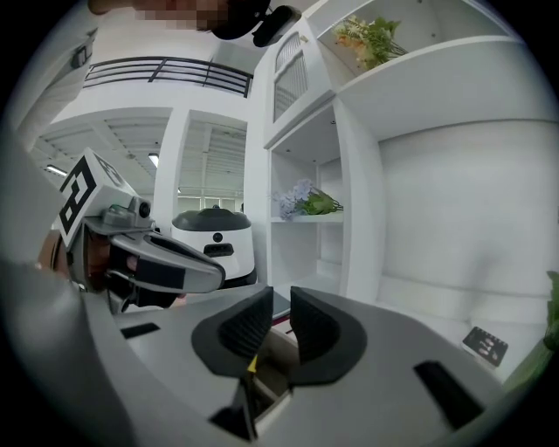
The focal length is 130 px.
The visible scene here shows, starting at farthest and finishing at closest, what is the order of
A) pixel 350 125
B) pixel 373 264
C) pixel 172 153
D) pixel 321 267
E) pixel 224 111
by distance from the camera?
pixel 224 111 > pixel 172 153 > pixel 321 267 > pixel 373 264 > pixel 350 125

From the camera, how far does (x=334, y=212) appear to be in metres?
0.333

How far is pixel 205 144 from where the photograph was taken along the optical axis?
1.983 m

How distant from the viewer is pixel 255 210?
3.813 ft

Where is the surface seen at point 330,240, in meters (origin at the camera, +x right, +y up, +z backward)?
(0.195, -0.069, -0.513)

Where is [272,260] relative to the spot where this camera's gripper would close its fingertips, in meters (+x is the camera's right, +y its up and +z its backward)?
(-0.024, -0.069, -0.319)

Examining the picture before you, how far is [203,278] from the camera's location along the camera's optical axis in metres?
0.102

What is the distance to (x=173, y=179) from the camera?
3.548ft

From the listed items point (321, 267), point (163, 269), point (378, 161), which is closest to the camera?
point (163, 269)

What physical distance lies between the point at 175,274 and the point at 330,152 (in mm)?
502

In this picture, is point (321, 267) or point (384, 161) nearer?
point (384, 161)

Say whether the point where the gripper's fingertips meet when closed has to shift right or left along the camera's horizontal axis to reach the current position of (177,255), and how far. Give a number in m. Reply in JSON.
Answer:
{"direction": "left", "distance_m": 0.086}

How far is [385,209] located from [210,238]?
0.769 m

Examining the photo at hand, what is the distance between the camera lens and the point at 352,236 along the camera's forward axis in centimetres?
20.0

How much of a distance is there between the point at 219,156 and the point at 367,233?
323.7 cm

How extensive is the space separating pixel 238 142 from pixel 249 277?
93.34 inches

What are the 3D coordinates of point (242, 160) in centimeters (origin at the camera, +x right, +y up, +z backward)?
(-95.9, 152.4, -292.0)

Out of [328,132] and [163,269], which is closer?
[163,269]

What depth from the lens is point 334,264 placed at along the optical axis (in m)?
0.480

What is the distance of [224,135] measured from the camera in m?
1.870

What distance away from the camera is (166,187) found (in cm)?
104.6

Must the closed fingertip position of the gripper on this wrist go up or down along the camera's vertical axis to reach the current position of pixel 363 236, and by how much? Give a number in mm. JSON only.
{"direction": "up", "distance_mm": 29}

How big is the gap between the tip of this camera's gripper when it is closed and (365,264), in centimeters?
22.4

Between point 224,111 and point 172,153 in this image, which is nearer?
point 172,153

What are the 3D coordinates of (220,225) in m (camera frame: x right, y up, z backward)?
(-0.342, -0.012, -0.692)

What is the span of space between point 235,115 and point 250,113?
211 millimetres

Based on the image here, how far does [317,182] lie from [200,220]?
2.030 ft
